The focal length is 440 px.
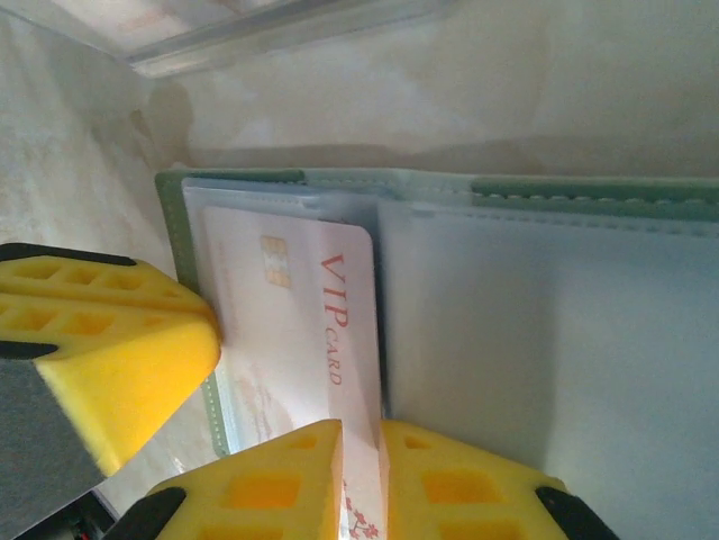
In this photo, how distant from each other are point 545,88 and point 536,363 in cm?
4.1

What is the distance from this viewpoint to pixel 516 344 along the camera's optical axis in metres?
0.069

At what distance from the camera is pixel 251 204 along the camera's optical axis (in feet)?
0.322

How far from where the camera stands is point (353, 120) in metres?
0.089

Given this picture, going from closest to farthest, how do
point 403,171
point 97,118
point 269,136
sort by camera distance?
1. point 403,171
2. point 269,136
3. point 97,118

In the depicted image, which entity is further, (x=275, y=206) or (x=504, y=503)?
(x=275, y=206)

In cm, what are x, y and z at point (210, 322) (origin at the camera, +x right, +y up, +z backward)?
(-4.1, -1.3, -12.1)

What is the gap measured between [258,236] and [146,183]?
0.259ft

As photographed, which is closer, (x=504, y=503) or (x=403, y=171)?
(x=504, y=503)

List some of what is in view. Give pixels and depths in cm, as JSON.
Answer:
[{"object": "white VIP card", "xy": [294, 326], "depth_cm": 10.0}]

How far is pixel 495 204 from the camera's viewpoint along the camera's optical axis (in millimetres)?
66

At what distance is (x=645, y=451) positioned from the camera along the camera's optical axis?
0.062 m

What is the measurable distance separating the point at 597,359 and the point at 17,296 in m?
0.128

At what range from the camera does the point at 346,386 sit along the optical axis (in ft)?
0.307

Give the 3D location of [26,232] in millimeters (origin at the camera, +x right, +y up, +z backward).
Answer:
(-208, 27, -273)

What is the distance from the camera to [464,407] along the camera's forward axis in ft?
0.257

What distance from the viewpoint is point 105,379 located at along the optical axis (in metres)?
0.098

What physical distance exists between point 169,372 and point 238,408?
2.8cm
